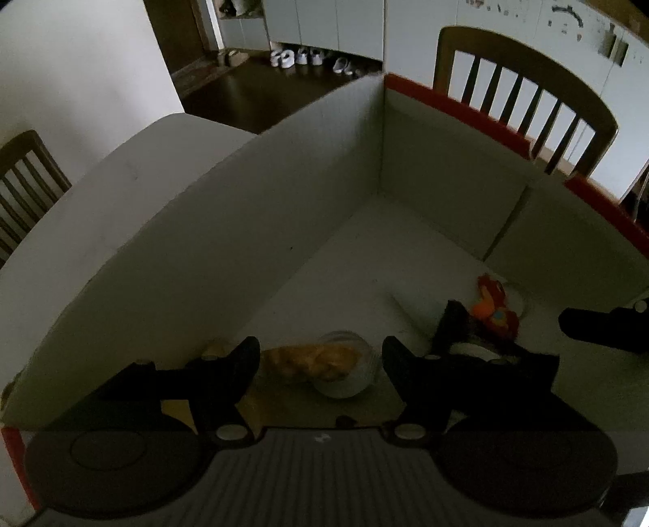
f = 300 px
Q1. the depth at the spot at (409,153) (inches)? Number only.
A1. 7.0

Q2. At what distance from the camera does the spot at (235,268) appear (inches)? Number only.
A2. 6.0

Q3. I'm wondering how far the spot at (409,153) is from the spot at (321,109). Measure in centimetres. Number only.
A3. 7.3

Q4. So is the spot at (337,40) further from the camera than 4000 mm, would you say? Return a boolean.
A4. false

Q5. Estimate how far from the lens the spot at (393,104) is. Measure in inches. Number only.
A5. 6.2

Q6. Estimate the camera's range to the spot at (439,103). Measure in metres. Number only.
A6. 0.136

